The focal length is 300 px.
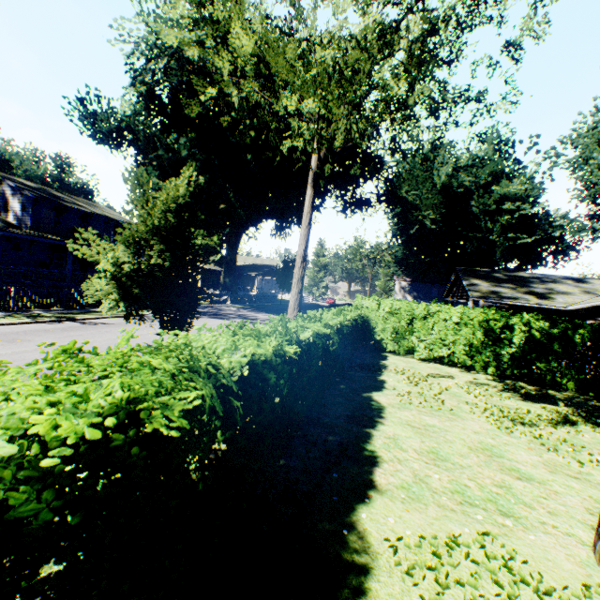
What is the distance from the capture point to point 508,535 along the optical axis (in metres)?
4.02

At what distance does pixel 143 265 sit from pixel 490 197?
4437 centimetres

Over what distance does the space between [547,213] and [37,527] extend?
52486 millimetres

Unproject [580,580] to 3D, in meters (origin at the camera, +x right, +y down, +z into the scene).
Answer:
(3.23, 3.23, 3.46)

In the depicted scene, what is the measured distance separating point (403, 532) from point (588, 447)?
6438 mm

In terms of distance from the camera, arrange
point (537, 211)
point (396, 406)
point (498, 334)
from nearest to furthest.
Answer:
point (396, 406)
point (498, 334)
point (537, 211)

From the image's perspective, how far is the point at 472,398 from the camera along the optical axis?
9.93 metres

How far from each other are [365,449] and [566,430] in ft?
20.8

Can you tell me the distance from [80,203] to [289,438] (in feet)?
120

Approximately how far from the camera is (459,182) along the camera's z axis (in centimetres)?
3678

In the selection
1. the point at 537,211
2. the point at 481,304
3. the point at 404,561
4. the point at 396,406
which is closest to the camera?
the point at 404,561

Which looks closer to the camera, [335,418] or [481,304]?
[335,418]

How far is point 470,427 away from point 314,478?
192 inches

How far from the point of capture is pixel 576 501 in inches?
196

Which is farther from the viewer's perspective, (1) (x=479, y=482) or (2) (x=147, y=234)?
(2) (x=147, y=234)

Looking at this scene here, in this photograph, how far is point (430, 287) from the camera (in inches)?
2360

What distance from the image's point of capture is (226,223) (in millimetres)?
42562

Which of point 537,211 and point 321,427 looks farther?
point 537,211

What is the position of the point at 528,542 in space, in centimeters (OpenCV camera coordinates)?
(300, 319, 395)

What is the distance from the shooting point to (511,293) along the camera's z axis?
17.2 metres

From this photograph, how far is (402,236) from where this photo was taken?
58219mm

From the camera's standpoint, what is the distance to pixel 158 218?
6.52m

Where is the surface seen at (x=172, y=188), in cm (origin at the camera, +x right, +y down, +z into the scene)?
(-269, -236, 636)
